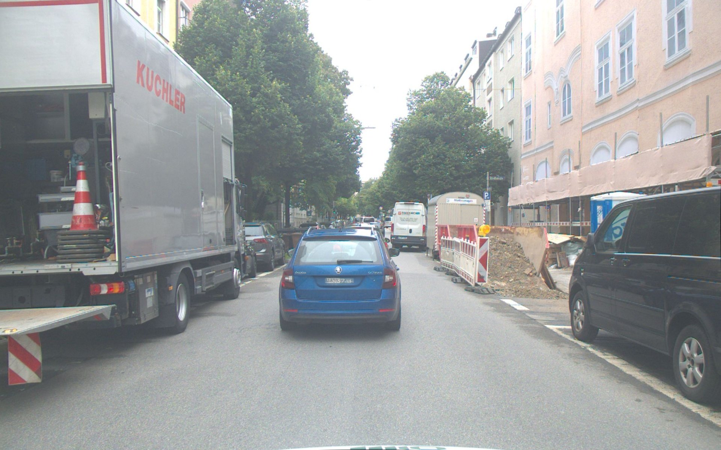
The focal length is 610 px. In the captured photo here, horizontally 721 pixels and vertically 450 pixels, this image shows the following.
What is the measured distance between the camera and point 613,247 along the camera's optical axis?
8.06 metres

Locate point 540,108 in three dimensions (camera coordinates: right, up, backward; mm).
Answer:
(8513, 5273, -29641)

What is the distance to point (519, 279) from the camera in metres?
15.3

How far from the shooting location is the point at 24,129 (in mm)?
8410

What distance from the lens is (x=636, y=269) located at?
6.80 meters

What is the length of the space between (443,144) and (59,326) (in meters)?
34.9

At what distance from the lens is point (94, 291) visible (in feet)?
21.5

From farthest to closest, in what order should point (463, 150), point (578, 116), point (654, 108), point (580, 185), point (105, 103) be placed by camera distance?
point (463, 150), point (578, 116), point (580, 185), point (654, 108), point (105, 103)

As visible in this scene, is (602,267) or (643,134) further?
(643,134)

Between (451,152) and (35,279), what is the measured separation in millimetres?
32976

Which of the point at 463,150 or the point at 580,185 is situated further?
the point at 463,150

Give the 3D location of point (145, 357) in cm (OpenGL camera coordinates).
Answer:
(-252, -148, -690)

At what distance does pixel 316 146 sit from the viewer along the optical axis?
29105 millimetres

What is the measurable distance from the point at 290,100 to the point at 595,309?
771 inches

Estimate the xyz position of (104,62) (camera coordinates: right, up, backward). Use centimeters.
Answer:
(-273, 158, -632)

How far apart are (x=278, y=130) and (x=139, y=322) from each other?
16196mm

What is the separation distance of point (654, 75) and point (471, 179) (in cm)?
2147

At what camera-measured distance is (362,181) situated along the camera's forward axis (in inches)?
3052

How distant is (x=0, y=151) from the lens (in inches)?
311

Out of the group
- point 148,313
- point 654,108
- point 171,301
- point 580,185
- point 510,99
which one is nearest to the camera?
point 148,313

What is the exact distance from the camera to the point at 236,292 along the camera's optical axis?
12823 millimetres

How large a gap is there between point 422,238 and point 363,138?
25.7 ft
